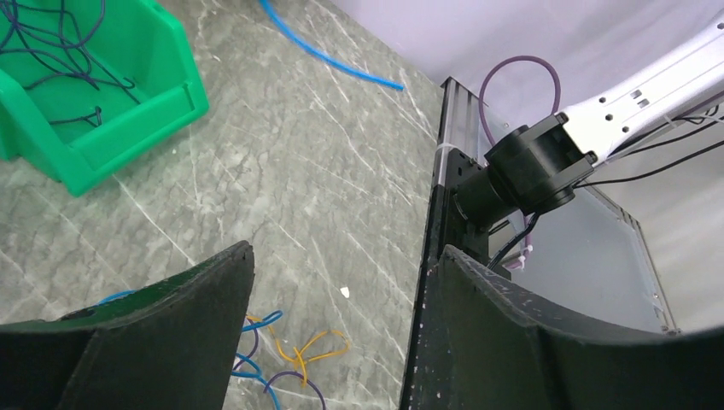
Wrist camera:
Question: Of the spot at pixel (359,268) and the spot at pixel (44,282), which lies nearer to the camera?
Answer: the spot at pixel (44,282)

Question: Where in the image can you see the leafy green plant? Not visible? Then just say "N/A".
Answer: N/A

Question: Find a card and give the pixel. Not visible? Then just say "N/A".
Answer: N/A

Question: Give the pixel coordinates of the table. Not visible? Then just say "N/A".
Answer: (300,171)

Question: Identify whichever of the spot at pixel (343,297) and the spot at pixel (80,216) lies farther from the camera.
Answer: the spot at pixel (343,297)

